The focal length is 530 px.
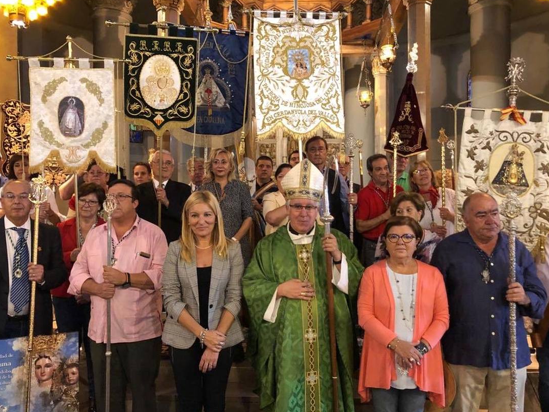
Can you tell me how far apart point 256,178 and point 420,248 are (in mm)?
2582

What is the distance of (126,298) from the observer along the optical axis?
3.71m

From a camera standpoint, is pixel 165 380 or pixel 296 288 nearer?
pixel 296 288

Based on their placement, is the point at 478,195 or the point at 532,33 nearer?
the point at 478,195

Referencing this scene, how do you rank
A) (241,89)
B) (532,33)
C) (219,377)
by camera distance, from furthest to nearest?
1. (532,33)
2. (241,89)
3. (219,377)

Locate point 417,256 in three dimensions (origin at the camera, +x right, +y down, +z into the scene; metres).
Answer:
(1.07, 0.38, 3.96)

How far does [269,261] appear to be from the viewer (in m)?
3.64

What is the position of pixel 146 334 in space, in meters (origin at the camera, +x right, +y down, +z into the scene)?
(-0.89, 0.90, 3.71)

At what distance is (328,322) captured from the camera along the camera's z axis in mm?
3601

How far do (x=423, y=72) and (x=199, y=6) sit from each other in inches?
175

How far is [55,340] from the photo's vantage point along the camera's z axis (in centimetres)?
388

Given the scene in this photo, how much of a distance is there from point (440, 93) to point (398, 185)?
10.5 meters

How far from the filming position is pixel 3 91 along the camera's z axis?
29.3 ft

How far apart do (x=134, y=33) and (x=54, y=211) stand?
1.96 metres

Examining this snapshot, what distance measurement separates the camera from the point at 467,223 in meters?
3.64

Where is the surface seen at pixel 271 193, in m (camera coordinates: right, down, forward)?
(-0.03, -0.11, 4.73)

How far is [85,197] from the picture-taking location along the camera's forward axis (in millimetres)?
4382

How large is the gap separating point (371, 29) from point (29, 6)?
23.4ft

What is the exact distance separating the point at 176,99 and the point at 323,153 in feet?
4.89

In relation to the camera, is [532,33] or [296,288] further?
[532,33]

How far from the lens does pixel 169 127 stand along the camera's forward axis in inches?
202

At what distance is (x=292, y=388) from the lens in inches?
138

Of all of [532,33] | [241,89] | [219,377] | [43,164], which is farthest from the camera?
[532,33]
